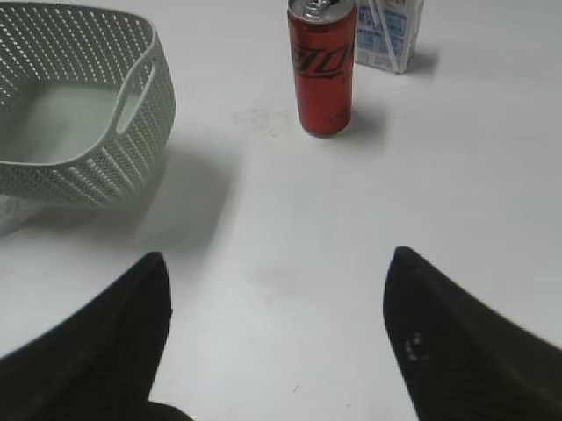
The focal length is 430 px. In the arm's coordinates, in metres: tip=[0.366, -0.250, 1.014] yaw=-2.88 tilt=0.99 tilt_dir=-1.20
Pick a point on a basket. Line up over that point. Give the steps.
Basket: at (78, 104)
Going straight down, the gripper lands at: (326, 397)
Error right in the picture ~ -0.226 m
Error up in the picture ~ 0.267 m
Picture right, in the arm's axes = (cos(yaw), sin(yaw)) = (cos(-2.88), sin(-2.88)) = (-0.966, -0.259)
Picture up, in the arm's axes = (-sin(yaw), cos(yaw)) = (0.259, -0.966)
Move = error right * picture right + error up * picture up = -0.226 * (-0.966, -0.259) + 0.267 * (0.259, -0.966) = (0.287, -0.199) m
Target = tip + move = (0.366, -0.250) + (0.287, -0.199) = (0.653, -0.449) m
Length of the move = sqrt(0.287**2 + (-0.199)**2) = 0.349 m
Lined up before the move (within 0.02 m)? 0.349 >= 0.02, so no
